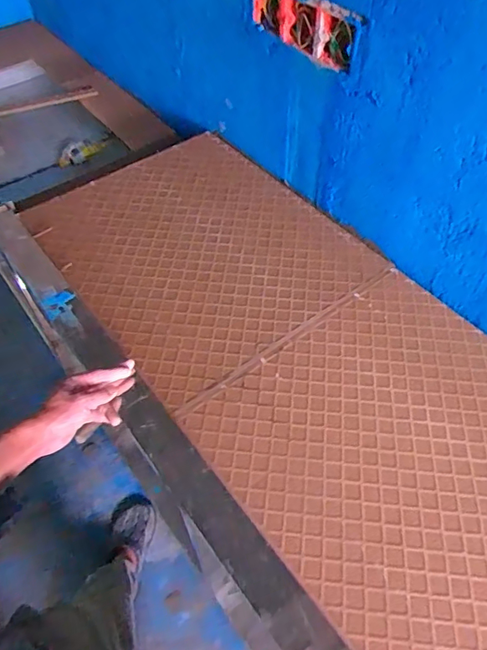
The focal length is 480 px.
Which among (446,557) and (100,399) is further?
(100,399)

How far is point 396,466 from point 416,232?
1.300 feet

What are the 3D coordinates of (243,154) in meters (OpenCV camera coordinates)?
(0.001, -0.402, 1.137)

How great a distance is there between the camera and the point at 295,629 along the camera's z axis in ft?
1.796

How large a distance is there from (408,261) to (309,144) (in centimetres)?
30.2

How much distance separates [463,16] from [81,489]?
1.544m

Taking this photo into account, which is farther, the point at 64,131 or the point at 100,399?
the point at 64,131

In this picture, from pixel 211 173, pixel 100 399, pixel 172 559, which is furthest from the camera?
pixel 172 559

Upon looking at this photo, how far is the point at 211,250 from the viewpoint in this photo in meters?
0.945

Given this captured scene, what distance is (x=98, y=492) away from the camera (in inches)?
60.48

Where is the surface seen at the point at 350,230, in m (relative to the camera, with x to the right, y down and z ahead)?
(0.217, -0.191, 0.979)

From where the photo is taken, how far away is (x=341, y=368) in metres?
0.777

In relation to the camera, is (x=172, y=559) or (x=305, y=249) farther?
(x=172, y=559)

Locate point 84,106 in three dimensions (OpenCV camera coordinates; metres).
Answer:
(-0.480, -0.657, 1.453)

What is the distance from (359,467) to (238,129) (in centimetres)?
80.5

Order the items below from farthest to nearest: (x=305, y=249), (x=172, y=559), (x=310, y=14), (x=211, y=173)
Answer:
(x=172, y=559) → (x=211, y=173) → (x=305, y=249) → (x=310, y=14)

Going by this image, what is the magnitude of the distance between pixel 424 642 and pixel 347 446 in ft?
0.803

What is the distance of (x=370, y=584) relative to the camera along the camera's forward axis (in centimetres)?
58.9

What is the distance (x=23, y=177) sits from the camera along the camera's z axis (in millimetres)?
1518

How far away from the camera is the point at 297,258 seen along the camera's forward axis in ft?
3.035

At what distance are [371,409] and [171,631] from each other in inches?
37.79

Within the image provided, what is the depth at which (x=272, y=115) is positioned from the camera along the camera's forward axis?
995 millimetres

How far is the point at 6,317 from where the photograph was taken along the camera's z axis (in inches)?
84.78
